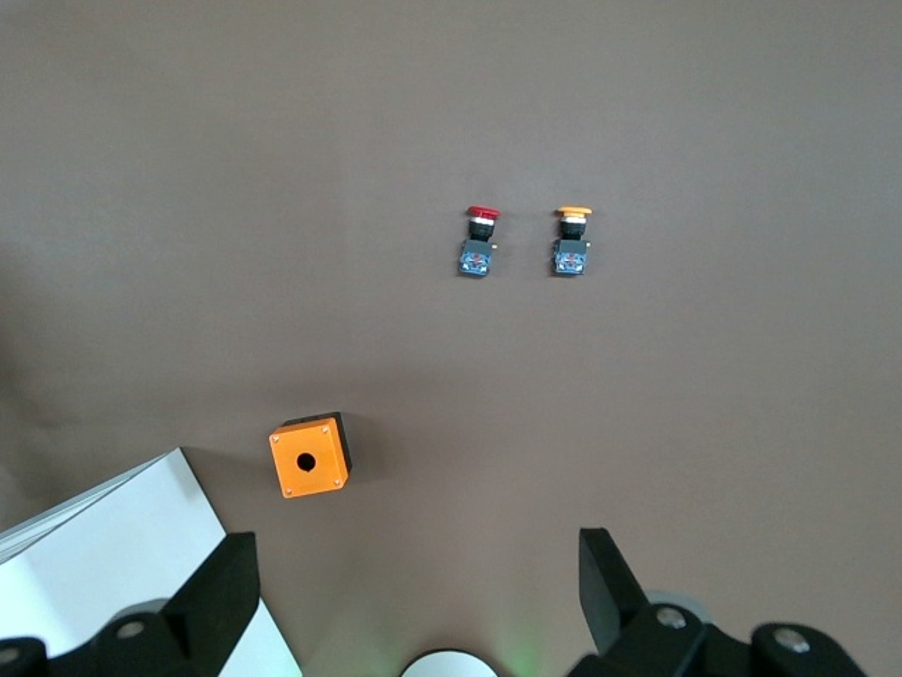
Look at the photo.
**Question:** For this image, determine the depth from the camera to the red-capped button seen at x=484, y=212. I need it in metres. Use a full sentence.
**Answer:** In camera coordinates, the red-capped button seen at x=484, y=212 has a depth of 0.627 metres.

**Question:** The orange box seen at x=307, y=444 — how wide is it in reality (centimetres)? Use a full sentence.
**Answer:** In reality, the orange box seen at x=307, y=444 is 8.5 centimetres wide.

